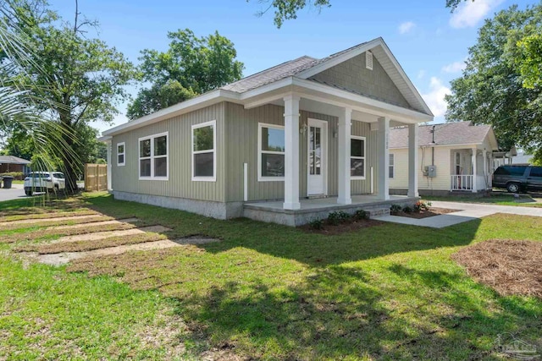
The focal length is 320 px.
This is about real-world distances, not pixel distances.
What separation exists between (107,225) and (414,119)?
30.8ft

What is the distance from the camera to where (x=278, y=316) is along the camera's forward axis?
2900 mm

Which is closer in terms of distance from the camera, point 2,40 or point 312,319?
point 2,40

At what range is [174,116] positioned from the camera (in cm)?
981

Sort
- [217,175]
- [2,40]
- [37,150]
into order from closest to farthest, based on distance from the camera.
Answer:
[2,40] → [37,150] → [217,175]

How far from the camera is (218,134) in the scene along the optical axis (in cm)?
795

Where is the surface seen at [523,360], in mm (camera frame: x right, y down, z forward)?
(1749, 1248, 2227)

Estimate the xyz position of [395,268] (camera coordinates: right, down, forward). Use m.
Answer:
(1.65, 1.17, 4.26)

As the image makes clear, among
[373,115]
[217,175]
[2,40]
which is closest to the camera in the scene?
[2,40]

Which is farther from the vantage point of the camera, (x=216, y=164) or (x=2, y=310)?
(x=216, y=164)

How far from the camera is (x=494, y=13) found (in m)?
21.6

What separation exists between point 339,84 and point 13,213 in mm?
10447

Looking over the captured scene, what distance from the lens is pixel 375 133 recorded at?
1182 cm

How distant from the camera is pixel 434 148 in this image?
17.3 meters

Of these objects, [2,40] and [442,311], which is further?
[442,311]

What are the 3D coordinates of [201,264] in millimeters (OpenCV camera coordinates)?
(-974, 1184, 4543)

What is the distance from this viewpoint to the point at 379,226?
7289 millimetres

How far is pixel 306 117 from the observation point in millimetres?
9430

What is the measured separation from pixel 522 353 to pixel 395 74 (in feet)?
29.7

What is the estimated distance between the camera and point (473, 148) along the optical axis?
53.1ft

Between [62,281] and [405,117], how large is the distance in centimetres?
950

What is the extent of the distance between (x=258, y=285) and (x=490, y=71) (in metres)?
22.4

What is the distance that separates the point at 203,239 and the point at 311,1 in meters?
5.10
